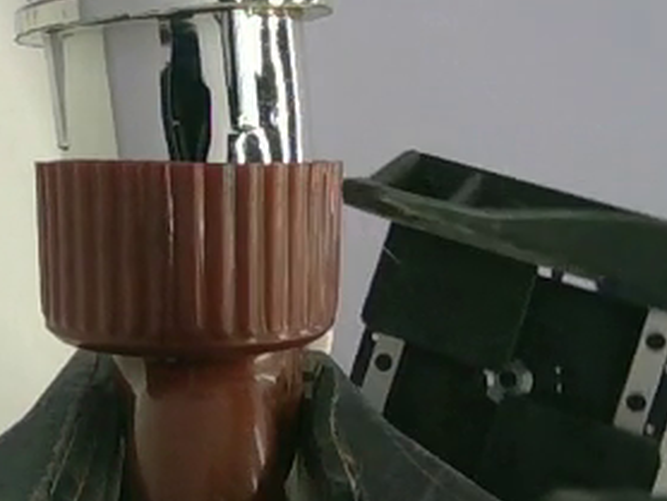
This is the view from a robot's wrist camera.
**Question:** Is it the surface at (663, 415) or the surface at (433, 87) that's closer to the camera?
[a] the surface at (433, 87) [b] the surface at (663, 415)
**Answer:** b

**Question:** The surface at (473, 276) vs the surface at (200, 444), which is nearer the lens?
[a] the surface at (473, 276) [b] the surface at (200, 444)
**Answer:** b

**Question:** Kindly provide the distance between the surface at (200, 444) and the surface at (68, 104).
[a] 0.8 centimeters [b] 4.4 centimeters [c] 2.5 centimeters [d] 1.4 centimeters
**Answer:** b

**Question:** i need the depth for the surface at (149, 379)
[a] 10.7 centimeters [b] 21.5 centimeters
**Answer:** a

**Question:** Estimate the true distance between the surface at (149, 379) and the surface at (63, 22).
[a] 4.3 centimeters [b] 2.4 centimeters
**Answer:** a

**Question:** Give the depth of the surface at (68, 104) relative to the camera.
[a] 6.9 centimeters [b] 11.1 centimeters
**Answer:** b

